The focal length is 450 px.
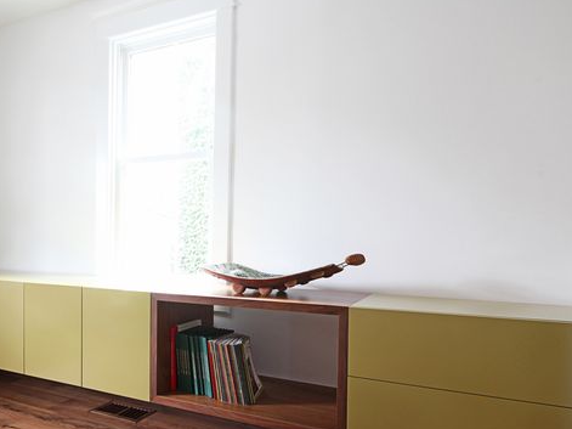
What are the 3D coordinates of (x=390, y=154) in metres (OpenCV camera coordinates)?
(0.52, -0.29, 2.34)

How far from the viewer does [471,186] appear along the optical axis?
2.19 meters

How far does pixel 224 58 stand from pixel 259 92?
317 millimetres

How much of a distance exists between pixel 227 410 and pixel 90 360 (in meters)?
0.86

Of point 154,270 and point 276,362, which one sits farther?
point 154,270

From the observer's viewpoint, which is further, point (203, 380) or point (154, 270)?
point (154, 270)

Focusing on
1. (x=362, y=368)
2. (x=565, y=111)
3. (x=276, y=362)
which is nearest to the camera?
(x=362, y=368)

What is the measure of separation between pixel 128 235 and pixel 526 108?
8.06 feet

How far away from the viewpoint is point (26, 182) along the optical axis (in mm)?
3369

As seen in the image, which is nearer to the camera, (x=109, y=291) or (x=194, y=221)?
(x=109, y=291)

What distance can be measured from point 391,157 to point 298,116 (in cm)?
57

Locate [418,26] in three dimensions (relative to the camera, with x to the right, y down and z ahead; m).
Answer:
(0.63, -0.91, 2.33)

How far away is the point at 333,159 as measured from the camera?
2.45 metres

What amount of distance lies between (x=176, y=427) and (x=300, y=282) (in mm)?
1093

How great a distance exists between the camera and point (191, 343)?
7.24 feet

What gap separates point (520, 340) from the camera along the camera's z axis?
1598 millimetres

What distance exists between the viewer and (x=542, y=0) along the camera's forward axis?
2.15 meters

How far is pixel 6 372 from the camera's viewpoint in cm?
309

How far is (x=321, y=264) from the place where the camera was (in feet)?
7.94

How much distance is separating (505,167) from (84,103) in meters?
2.72

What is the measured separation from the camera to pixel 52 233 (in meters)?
3.23

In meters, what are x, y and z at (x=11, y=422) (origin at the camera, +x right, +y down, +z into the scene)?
(-1.52, 1.15, 2.26)

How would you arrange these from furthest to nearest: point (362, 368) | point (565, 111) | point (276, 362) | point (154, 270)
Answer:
point (154, 270)
point (276, 362)
point (565, 111)
point (362, 368)
